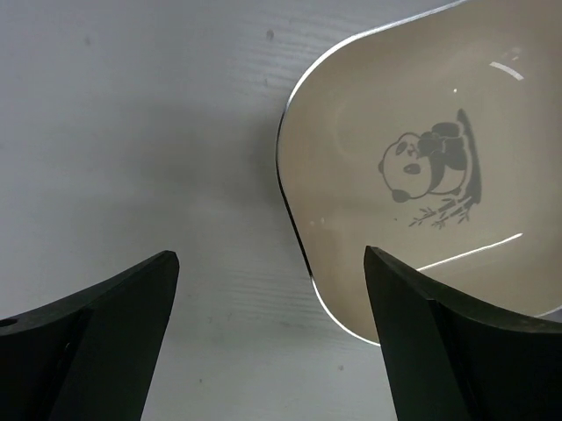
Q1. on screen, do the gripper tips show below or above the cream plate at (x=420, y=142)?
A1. Below.

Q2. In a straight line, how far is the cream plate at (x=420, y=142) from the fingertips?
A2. 9.3cm.

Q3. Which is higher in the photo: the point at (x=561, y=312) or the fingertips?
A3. The fingertips.

